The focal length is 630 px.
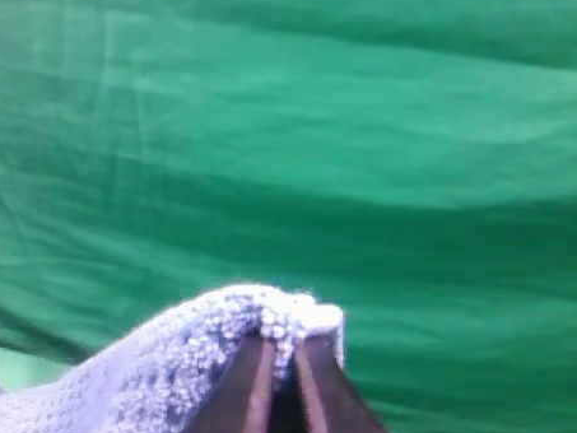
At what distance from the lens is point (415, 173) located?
1.072 ft

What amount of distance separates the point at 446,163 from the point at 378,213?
5.2 centimetres

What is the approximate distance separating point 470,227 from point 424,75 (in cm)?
9.4

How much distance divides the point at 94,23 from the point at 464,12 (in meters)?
0.184

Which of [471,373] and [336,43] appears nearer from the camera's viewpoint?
[336,43]

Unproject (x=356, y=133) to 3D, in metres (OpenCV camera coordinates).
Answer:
(0.034, -0.043, 0.321)

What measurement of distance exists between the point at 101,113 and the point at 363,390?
282 mm

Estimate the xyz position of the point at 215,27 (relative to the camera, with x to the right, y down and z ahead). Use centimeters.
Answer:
(-3.6, -9.3, 30.6)

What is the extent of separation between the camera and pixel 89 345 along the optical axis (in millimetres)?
549

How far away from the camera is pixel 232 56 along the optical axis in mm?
313

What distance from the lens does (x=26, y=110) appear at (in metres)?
0.381

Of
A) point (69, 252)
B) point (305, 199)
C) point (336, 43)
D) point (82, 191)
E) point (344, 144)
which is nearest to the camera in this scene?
point (336, 43)

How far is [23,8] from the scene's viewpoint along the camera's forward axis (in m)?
0.331

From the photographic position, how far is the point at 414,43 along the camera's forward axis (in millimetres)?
283

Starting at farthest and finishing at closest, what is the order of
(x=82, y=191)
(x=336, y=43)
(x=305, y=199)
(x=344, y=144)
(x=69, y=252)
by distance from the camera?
(x=69, y=252), (x=82, y=191), (x=305, y=199), (x=344, y=144), (x=336, y=43)

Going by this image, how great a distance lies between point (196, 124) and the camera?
0.347 metres

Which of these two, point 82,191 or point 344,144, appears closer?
point 344,144

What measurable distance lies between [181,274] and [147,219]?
5.4 cm

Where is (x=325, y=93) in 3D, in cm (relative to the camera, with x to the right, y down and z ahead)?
(1.8, -6.1, 31.2)

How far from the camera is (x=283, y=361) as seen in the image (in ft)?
0.353

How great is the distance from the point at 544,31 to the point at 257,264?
22.8cm

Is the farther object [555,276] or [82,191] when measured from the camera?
[82,191]

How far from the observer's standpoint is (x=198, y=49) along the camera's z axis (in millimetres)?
316
